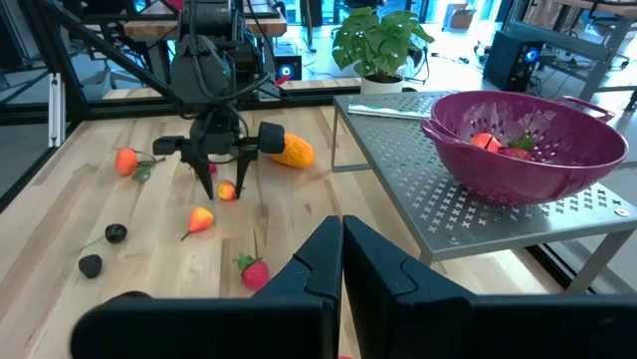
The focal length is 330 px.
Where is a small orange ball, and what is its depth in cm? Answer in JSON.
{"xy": [126, 156], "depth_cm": 54.0}
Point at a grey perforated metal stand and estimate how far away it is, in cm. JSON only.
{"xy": [461, 227], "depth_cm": 27.4}
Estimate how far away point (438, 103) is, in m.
0.313
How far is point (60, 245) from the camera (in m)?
0.423
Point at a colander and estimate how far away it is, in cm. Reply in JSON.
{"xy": [580, 144], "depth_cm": 29.2}
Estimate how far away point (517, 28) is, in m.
3.122
